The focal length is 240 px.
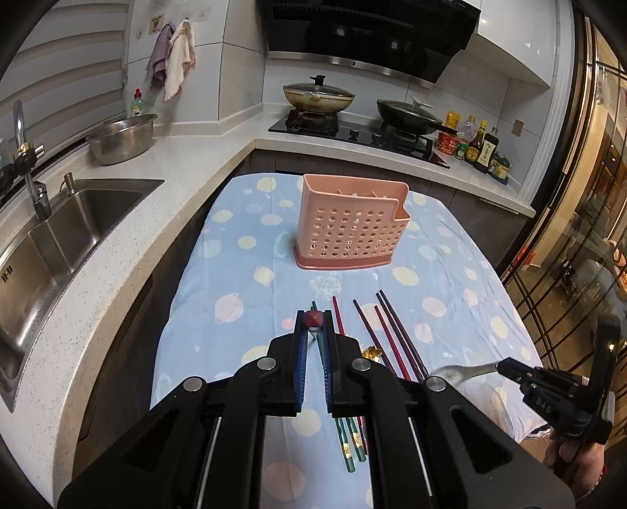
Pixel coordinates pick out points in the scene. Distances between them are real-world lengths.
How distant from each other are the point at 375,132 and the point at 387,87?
0.330 metres

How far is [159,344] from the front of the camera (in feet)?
0.876

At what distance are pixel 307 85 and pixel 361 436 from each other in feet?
3.715

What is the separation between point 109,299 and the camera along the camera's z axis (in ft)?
0.739

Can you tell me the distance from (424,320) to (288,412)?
1.180 ft

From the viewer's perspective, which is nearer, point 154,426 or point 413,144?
point 154,426

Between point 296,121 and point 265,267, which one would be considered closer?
point 265,267

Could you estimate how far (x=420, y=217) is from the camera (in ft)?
2.022

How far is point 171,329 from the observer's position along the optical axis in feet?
0.931

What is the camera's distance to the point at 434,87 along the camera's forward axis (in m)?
0.998

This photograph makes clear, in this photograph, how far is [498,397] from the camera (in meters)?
0.251

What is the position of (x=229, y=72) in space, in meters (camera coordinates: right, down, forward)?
(-0.312, -0.672, 0.662)

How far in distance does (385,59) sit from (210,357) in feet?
4.442

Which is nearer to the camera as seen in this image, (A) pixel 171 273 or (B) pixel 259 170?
(A) pixel 171 273

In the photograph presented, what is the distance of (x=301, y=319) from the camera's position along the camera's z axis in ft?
0.375

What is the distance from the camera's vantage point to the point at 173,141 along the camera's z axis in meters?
0.683

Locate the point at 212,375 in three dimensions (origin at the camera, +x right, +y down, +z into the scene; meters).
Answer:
(-0.126, 0.150, 0.251)

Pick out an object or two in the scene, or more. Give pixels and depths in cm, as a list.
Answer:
- silver fork (466,371): 29.0 cm
- upright pink perforated holder (348,227): 36.4 cm
